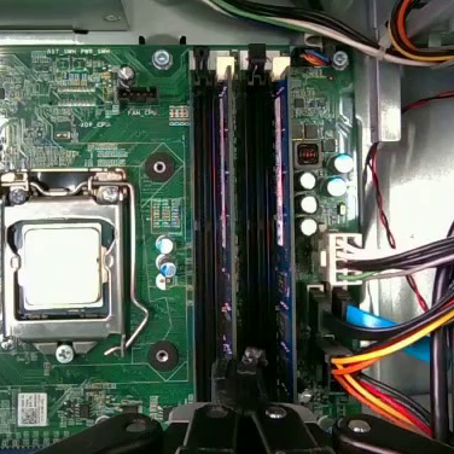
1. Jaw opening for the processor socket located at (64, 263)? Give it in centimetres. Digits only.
4.8
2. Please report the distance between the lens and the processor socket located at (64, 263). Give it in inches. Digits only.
7.2
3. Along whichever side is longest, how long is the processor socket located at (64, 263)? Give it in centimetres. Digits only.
6.7
